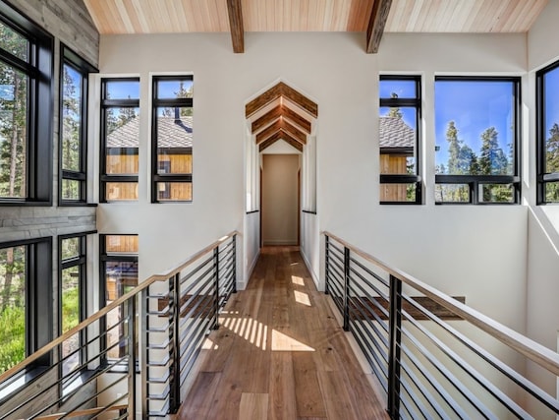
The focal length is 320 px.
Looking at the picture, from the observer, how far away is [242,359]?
2725 millimetres

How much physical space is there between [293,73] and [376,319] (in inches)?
147

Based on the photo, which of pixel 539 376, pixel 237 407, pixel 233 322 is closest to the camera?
pixel 237 407

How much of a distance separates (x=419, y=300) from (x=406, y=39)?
3798 millimetres

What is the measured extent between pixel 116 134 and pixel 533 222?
6.32 meters

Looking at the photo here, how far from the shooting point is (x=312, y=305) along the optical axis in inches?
162

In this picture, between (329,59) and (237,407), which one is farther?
(329,59)

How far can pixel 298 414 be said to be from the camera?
6.73 ft

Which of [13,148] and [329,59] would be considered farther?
[329,59]

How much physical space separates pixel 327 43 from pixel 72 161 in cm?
404

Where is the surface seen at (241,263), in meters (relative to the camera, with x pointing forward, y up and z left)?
(4.92, -0.80, 0.58)

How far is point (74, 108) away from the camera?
4.57 meters

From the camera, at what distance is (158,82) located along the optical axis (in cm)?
501

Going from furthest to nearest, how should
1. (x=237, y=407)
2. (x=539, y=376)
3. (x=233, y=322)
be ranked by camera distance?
(x=539, y=376) → (x=233, y=322) → (x=237, y=407)

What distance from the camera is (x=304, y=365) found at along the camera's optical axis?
2.64 m

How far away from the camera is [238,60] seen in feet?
15.8

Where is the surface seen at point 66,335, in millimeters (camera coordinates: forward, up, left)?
(1398, -541, 917)

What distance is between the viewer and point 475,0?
4316 mm

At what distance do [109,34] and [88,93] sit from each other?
0.93m

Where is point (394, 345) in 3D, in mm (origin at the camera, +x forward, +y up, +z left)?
(2007, -838, -711)

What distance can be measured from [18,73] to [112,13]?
1648 mm

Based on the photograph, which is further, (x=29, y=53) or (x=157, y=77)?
(x=157, y=77)

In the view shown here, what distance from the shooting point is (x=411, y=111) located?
4946mm
